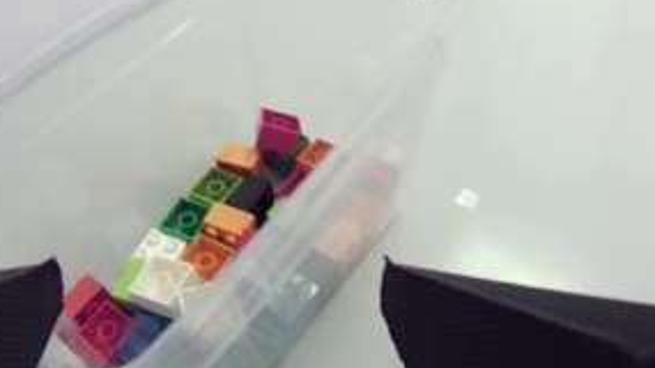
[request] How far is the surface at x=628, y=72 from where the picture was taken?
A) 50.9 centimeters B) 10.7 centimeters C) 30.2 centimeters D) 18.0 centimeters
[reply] A)
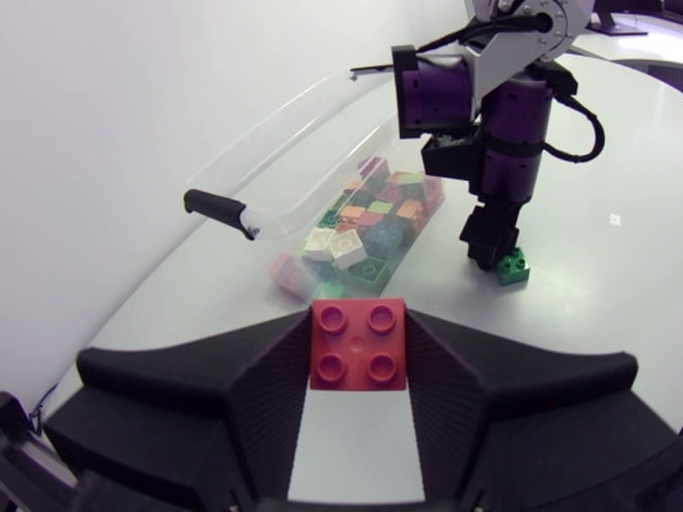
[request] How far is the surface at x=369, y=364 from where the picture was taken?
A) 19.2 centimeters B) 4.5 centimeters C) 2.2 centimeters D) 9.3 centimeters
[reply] D)
